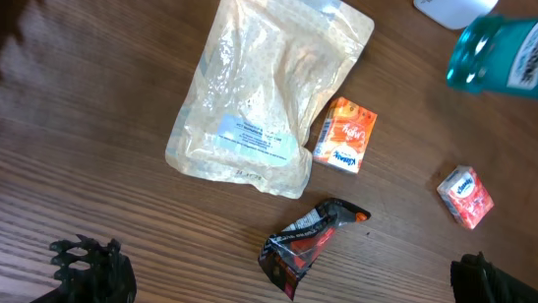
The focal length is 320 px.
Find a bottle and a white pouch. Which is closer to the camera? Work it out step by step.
Bottle: pixel (500, 62), depth ≈ 28.6 cm
White pouch: pixel (288, 36), depth ≈ 32.0 cm
Compare the depths: 28.6 < 32.0
Answer: bottle
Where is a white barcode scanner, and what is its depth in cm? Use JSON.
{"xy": [454, 2], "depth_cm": 38.7}
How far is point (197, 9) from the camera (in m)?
0.314
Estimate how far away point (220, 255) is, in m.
0.336
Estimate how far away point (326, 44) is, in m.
0.340
